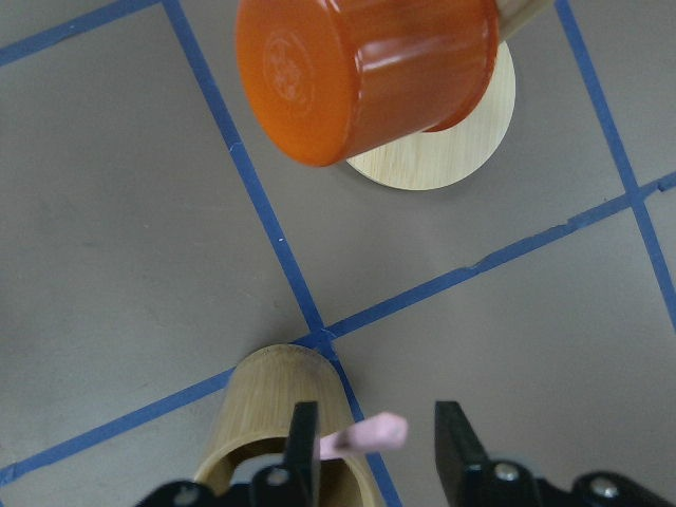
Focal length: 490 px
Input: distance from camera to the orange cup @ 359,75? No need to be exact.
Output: 0.15 m
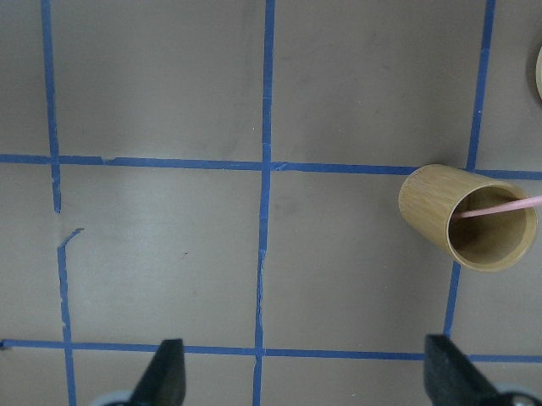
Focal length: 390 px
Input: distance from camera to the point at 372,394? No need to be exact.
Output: 0.52 m
